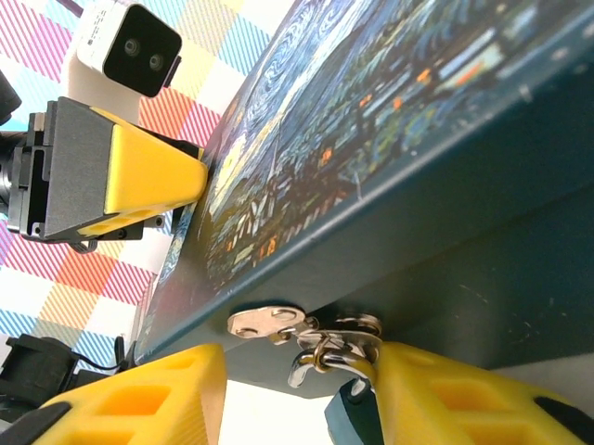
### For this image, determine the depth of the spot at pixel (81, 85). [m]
0.193 metres, roughly.

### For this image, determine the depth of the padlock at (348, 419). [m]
0.099 metres, roughly.

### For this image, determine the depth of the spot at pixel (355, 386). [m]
0.105 metres, roughly.

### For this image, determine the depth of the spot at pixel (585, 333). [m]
0.075 metres, roughly.

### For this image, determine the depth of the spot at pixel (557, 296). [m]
0.065 metres, roughly.

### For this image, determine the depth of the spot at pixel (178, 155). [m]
0.147 metres, roughly.

